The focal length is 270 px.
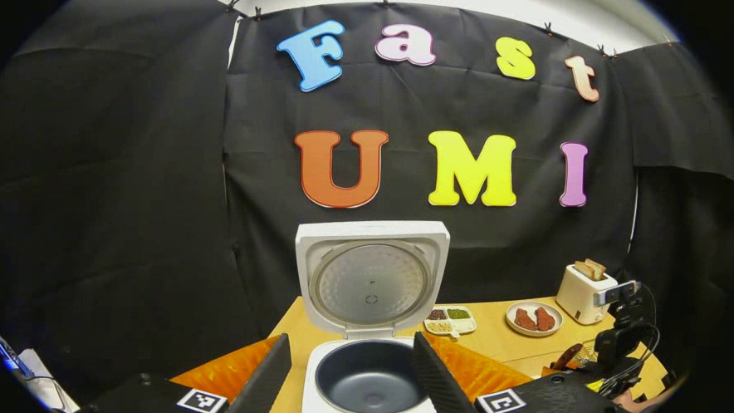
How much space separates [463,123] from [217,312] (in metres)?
1.15

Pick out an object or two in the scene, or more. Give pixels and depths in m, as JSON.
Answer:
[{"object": "open rice cooker", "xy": [372, 398], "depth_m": 0.354}]

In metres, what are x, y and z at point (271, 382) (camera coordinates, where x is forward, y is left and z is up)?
(0.095, 0.046, -0.096)

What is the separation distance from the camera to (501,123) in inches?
33.08

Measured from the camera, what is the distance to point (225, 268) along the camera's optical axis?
32.31 inches

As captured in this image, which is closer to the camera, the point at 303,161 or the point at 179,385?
the point at 179,385

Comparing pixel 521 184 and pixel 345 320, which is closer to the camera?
pixel 345 320

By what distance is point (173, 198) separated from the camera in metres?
0.63

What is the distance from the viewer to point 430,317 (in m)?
0.70

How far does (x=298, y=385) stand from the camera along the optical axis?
16.21 inches

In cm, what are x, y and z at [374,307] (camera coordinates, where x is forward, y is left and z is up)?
(42.6, -1.4, -19.6)

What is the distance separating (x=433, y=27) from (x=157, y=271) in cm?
133.0

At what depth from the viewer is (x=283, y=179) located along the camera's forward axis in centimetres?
87.9

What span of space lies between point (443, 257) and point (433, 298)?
0.10 metres

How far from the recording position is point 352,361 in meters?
0.41

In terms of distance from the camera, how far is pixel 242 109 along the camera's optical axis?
2.720ft

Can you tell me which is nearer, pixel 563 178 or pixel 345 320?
pixel 345 320

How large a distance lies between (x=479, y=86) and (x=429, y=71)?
0.632ft
